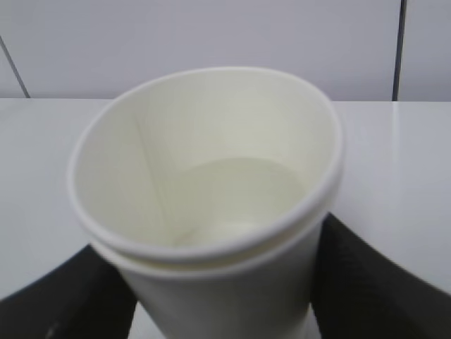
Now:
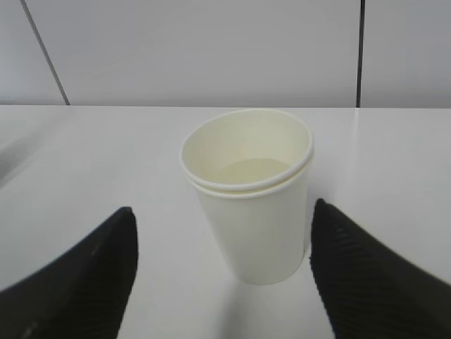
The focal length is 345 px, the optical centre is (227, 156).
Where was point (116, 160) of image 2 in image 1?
[59, 168]
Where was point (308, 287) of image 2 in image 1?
out of view
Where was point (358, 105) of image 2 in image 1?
[395, 99]
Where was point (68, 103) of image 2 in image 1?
[27, 95]
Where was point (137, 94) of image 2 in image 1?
[105, 84]
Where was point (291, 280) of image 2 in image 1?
out of view
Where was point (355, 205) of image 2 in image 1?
[405, 253]
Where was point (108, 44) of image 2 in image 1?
[67, 19]
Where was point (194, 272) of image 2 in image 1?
out of view
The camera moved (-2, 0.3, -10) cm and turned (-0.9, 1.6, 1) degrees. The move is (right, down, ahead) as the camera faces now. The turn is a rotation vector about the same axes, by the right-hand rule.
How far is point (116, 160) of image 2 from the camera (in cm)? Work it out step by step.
Same point in image 1: (59, 168)
Lens distortion: small
Corrected for the turn = (59, 168) rotated by (0.9, -1.6, -1) degrees = (47, 166)
Disparity in x = 47 - 116 = -69 px
Pixels from centre = 47 - 227 = -180 px
Depth = (focal length · move right - pixels from centre · move ahead) / disparity = (345 · (-2) - (-180) · (-10)) / (-69) = (-690 - 1800) / (-69) = -2490 / (-69) = 36.1 cm
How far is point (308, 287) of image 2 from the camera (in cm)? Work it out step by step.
Same point in image 1: out of view, so can't triangulate
Depth by eye ≈ 20.8 cm
